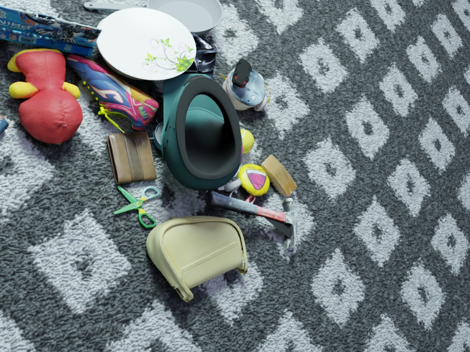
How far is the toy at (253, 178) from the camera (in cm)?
123.3
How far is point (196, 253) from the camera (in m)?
1.040
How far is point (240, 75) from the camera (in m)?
1.226
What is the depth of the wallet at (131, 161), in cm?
108.9
